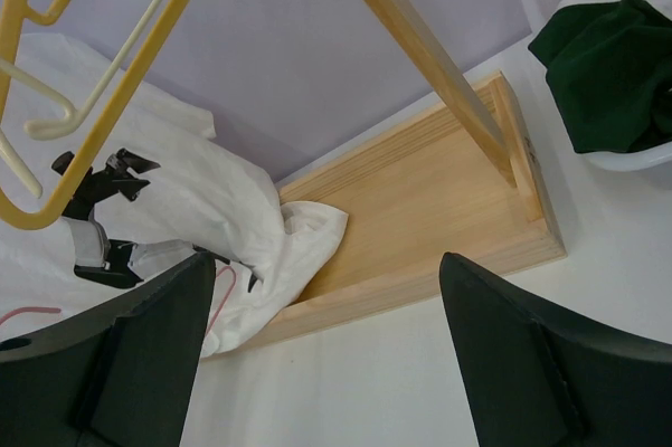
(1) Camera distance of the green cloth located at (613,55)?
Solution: Around 322 millimetres.
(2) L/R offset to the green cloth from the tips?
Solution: Right 212 millimetres.
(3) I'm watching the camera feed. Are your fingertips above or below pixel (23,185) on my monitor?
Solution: Below.
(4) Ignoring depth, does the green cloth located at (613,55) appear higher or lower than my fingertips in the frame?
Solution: Higher.
